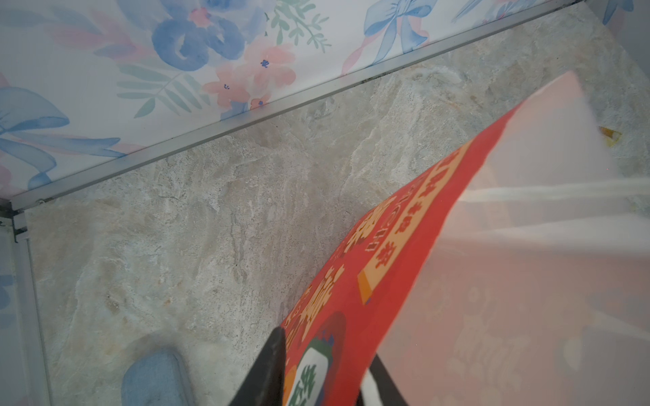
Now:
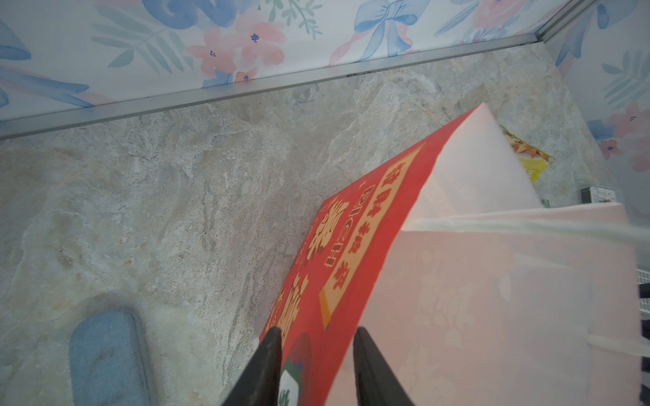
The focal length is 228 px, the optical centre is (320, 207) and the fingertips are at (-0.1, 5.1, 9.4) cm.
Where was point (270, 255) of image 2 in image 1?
[302, 281]
